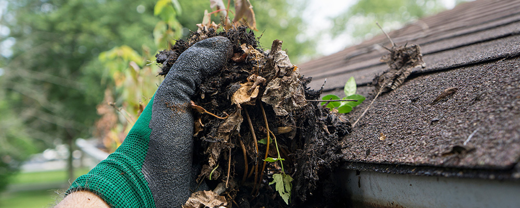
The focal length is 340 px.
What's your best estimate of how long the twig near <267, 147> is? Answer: 79 mm.
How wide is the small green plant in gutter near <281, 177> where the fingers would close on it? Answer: 19 mm.
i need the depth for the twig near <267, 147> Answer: 280 mm.
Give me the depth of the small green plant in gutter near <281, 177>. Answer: 281 mm.
